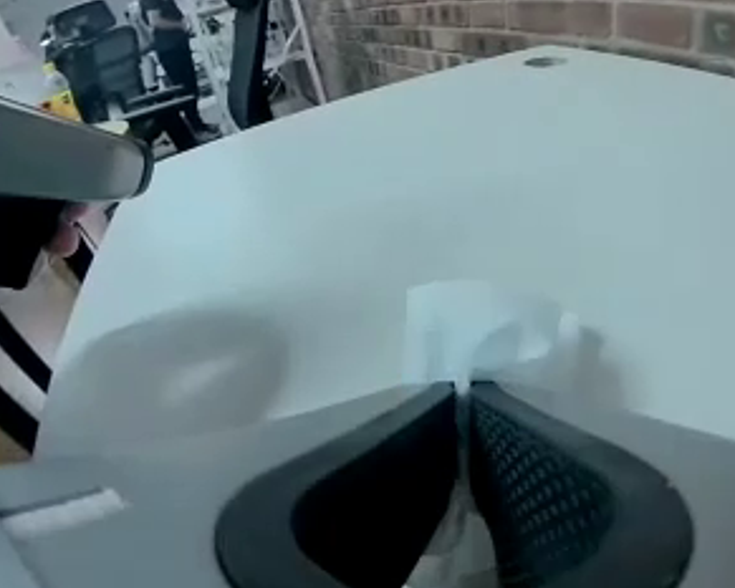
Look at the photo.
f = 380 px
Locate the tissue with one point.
(483, 324)
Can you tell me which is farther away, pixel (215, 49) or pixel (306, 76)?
Pixel (306, 76).
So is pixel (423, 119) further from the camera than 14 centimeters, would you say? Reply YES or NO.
YES.
